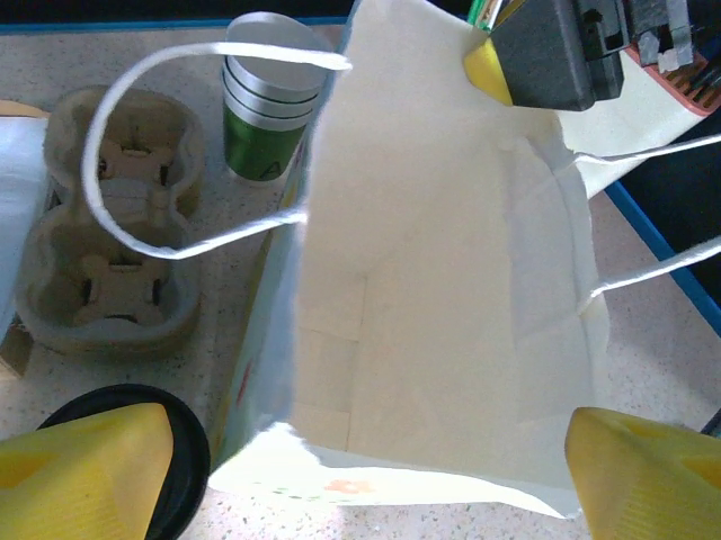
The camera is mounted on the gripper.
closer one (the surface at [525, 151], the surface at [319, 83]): The surface at [525, 151].
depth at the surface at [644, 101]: 45.7 centimetres.
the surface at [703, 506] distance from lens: 5.8 centimetres.
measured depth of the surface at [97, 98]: 34.0 centimetres.
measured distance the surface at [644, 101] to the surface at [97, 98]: 52.1 centimetres.
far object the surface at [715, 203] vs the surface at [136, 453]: The surface at [715, 203].
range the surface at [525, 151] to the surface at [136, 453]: 22.5 centimetres.
